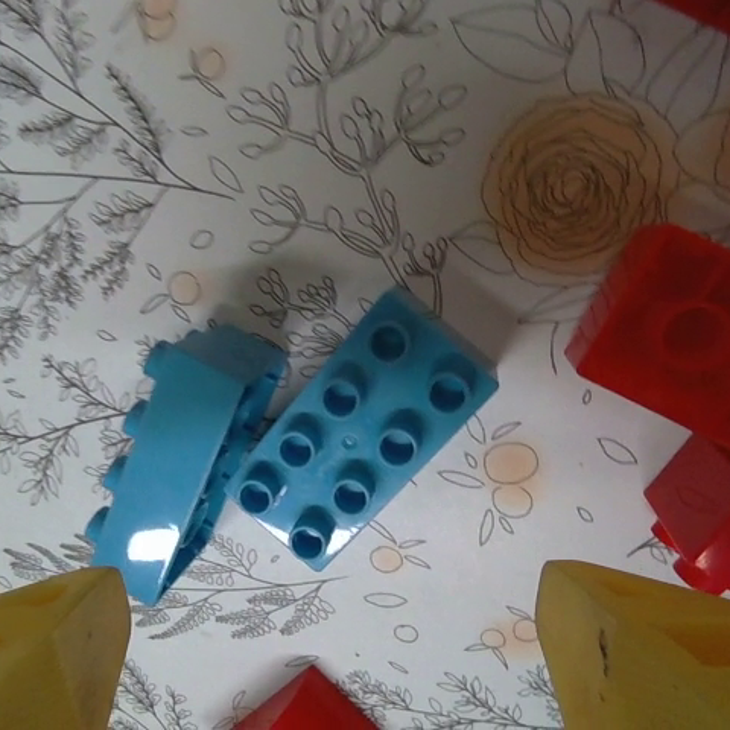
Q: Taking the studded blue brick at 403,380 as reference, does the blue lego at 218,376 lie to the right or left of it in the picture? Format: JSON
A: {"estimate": "left"}
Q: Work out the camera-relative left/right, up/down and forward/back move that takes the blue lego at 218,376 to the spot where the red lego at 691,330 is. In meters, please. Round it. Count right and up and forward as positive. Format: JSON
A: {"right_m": 0.09, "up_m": 0.01, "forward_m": -0.01}
